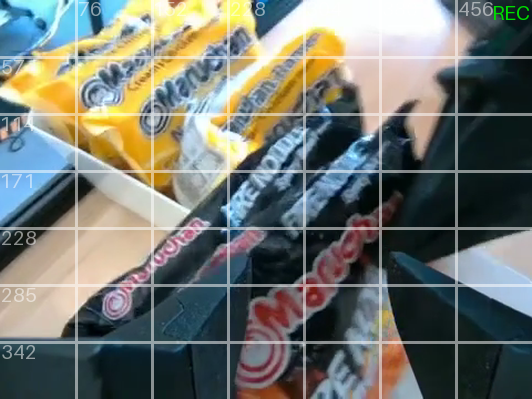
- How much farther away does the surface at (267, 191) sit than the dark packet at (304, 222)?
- 22 millimeters
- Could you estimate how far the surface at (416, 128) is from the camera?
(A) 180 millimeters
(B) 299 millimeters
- B
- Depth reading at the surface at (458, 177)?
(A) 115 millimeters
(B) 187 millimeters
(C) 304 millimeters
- A
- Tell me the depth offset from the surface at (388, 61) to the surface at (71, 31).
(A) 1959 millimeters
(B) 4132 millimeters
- A
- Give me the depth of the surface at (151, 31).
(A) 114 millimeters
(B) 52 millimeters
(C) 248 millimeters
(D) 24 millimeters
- C
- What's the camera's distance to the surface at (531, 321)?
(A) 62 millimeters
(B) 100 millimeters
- A
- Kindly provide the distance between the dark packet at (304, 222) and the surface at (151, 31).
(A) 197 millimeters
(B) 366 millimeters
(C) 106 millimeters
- A
